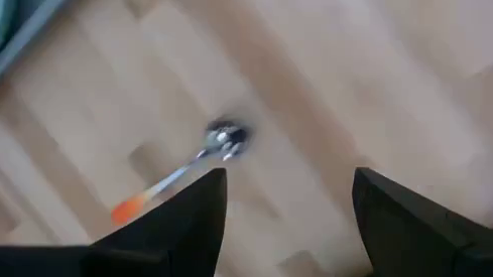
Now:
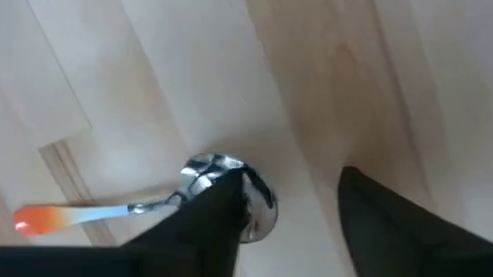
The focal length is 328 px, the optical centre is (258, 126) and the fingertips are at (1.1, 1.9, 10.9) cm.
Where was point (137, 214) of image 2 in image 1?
[185, 170]
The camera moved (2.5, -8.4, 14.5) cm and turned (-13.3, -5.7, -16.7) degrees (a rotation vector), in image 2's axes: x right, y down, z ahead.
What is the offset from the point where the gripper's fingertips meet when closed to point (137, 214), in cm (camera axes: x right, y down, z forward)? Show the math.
Match in image 1: (185, 170)
Lens distortion: small
Without the rotation = (185, 170) rotated by (13.3, 5.7, 16.7) degrees = (220, 77)
Shift in y = 77 - 214 = -137 px
Pixels from centre = 77 - 126 = -49 px
Depth = (focal length × move down - pixels from centre × move ahead) / shift = (328 × (-8.4) - (-49) × 14.5) / (-137) = (-2755.2 - (-710.5)) / (-137) = -2044.7 / (-137) = 14.9 cm
Right of the camera = (x - centre x) × depth / focal length = (137 - 258) × 14.9 / 328 = -5.5 cm
Down from the camera = (y - centre y) × depth / focal length = (214 - 126) × 14.9 / 328 = 4.0 cm
From the fingertips = (right, down, depth) - fingertips = (-5.5, 4.0, 14.9) - (1.1, 1.9, 10.9) = (-6.6, 2.1, 4.0) cm
Is that point where the fingertips would close? no
